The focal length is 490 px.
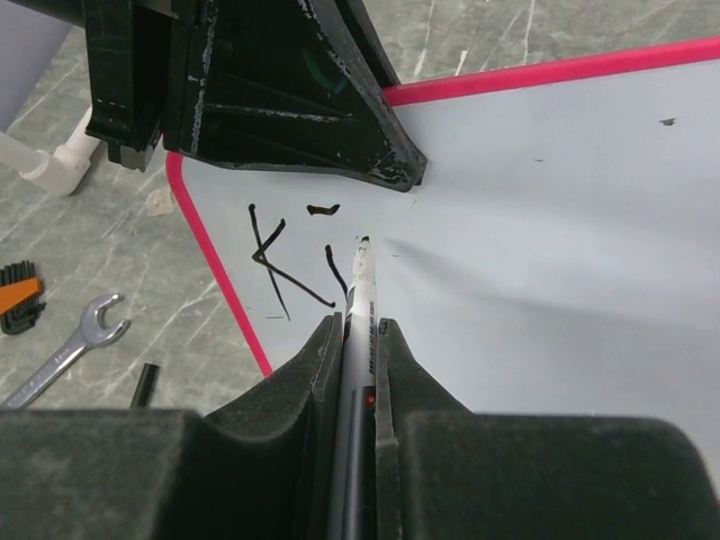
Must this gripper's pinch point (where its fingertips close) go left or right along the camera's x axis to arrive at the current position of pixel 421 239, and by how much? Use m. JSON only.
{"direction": "right", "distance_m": 0.025}

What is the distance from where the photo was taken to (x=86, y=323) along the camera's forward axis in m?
0.47

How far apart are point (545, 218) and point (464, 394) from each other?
0.11 meters

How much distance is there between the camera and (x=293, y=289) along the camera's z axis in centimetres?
23.1

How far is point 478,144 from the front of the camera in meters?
0.18

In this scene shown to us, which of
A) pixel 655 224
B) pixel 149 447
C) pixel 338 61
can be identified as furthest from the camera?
pixel 655 224

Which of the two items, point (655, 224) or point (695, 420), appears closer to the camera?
point (655, 224)

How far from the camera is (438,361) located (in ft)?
0.81

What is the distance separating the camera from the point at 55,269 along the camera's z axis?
0.51m

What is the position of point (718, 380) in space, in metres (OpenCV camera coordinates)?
(0.175, 0.054, 0.229)

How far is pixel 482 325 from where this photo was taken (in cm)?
22.8

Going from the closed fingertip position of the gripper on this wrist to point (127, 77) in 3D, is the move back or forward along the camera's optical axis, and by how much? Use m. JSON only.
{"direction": "back", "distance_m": 0.025}

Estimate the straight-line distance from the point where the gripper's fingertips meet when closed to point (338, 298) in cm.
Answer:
8.2

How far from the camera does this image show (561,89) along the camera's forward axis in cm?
16.1

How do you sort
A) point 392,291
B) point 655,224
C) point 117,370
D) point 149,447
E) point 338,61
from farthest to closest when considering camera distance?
1. point 117,370
2. point 392,291
3. point 655,224
4. point 338,61
5. point 149,447

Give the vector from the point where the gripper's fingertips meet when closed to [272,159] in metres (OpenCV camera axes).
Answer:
(-0.030, -0.056, 0.017)

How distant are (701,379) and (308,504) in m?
0.23

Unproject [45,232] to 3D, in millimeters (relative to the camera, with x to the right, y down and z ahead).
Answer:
(-335, -40, 531)

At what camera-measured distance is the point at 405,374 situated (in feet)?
0.32

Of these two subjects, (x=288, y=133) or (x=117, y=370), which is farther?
(x=117, y=370)

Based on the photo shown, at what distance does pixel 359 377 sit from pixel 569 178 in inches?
4.63

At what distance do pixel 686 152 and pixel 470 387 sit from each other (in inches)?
5.81

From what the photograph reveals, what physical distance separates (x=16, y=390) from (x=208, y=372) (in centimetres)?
19.7

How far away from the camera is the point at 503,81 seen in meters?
0.16

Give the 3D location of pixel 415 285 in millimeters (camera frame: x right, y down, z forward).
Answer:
(25, 7, 219)

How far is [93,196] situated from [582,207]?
0.51 meters
